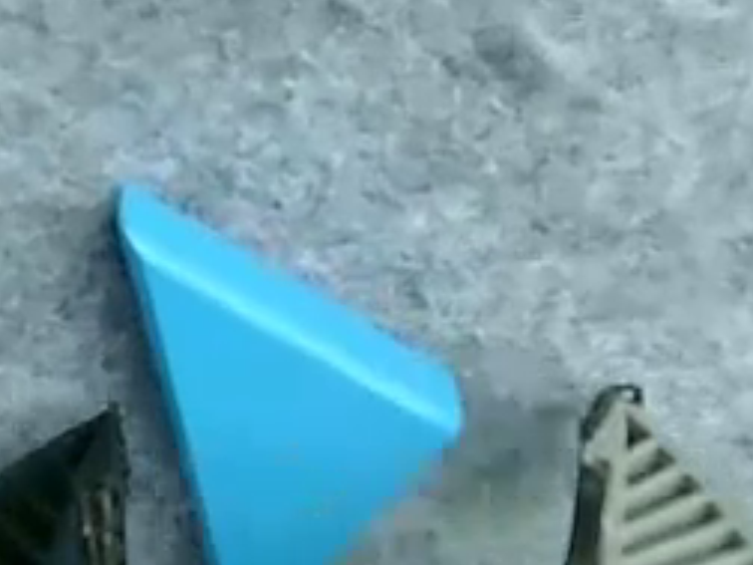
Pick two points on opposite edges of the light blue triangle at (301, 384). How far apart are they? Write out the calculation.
Physical size ~ 2.4 cm
Opposite edges: (173, 421), (423, 351)
Apparent size = sqrt((423 - 173)**2 + (421 - 351)**2) = 260 px
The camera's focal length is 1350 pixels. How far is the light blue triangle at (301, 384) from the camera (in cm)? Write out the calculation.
Depth = focal length * physical size / apparent size = 1350 * 2.4 / 260 = 12.5 cm
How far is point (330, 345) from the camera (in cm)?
11.2
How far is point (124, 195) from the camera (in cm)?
11.1
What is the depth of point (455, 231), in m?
0.116
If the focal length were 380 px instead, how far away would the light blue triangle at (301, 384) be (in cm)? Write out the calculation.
Depth = focal length * physical size / apparent size = 380 * 2.4 / 260 = 3.5 cm
